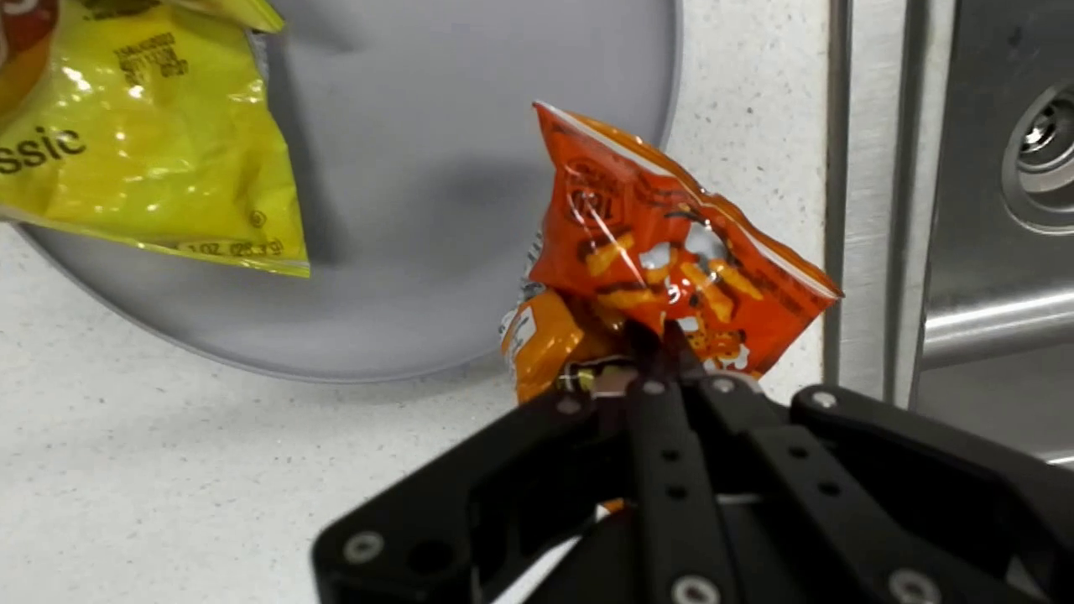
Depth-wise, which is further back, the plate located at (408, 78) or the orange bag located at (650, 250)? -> the plate
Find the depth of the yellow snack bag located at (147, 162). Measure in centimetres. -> about 19.1 cm
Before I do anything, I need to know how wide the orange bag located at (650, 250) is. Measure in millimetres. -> about 38 mm
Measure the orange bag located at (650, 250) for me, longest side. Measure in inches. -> about 2.9 in
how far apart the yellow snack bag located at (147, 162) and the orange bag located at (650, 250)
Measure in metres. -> about 0.159 m
